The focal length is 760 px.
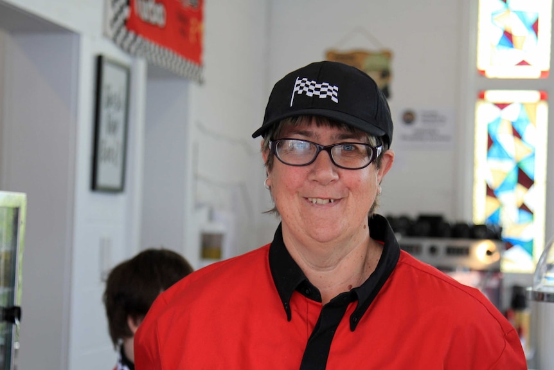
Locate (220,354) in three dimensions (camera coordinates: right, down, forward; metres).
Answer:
(-0.10, 0.31, 1.38)

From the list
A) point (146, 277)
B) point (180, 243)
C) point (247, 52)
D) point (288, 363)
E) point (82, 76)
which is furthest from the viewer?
point (247, 52)

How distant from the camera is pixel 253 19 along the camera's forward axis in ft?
18.9

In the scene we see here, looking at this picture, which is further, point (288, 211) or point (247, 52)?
point (247, 52)

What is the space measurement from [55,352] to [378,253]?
2.06m

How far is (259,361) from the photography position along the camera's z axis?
135cm

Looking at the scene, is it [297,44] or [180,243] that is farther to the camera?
[297,44]

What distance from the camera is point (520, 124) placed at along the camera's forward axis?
5.77 meters

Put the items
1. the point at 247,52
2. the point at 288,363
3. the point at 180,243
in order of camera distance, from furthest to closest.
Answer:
the point at 247,52 > the point at 180,243 > the point at 288,363

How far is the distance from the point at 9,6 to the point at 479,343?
2.14 metres

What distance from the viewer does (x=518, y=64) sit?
5832 millimetres

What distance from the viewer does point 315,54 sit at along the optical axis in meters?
6.04

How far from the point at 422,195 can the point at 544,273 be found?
13.5ft

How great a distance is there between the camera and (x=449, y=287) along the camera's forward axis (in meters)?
1.38

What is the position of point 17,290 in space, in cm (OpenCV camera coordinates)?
(-67, 27, 196)

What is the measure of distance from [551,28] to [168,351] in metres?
5.11

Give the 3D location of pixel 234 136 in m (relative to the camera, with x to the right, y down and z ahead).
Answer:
(-0.30, -0.35, 5.34)

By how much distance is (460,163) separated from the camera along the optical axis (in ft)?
18.9

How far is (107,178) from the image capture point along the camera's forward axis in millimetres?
3445

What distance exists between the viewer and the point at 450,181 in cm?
579

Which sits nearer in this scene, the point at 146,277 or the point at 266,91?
the point at 146,277

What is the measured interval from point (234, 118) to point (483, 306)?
410 centimetres

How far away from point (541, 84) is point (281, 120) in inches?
190
